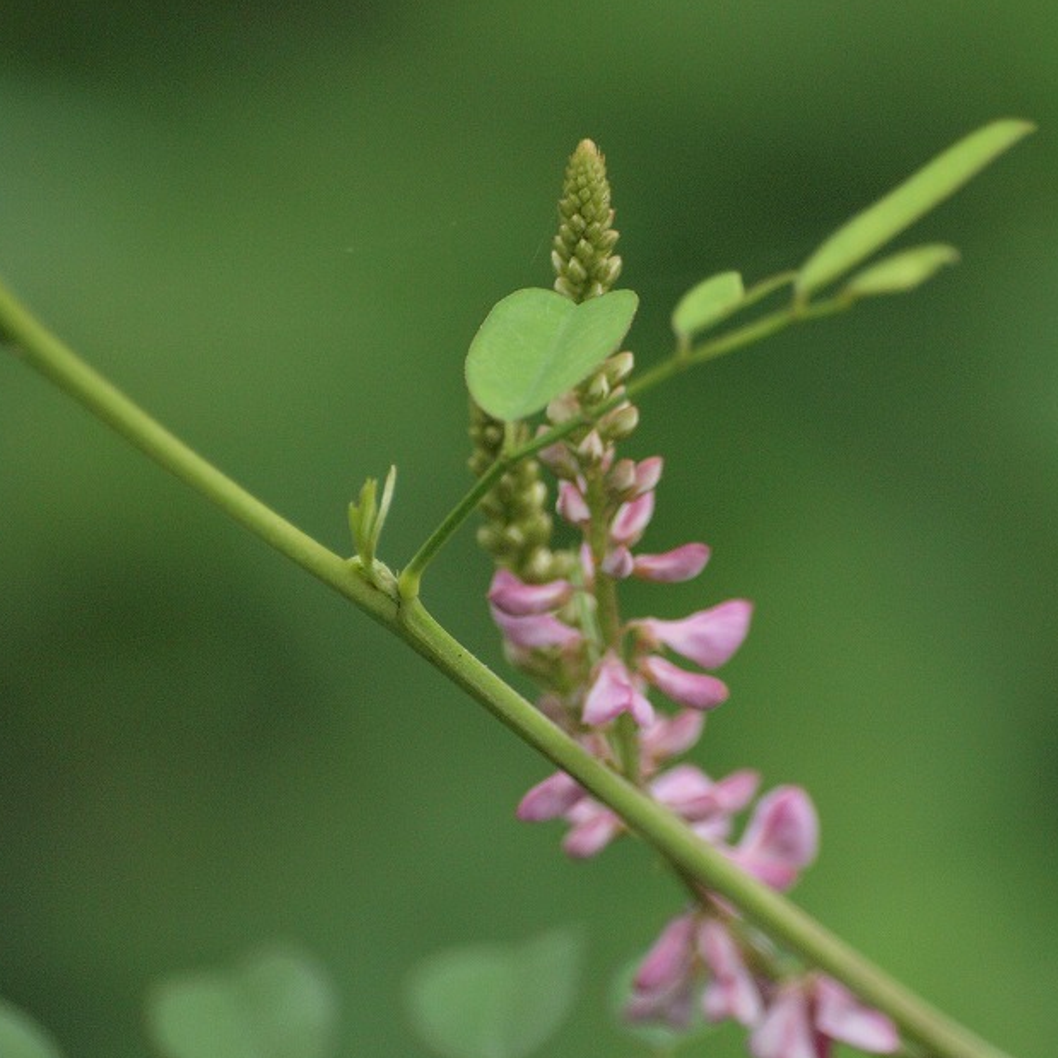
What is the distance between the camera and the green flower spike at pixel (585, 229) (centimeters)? 18.3 cm from the camera.
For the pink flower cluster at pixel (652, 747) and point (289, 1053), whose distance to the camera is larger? I think point (289, 1053).
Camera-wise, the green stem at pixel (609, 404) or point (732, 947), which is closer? The green stem at pixel (609, 404) is the nearer one.
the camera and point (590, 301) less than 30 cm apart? yes
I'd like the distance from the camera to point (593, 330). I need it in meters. Roughly 0.183 m.
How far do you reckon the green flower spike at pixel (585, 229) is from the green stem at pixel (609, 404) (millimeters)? It's about 14 mm.
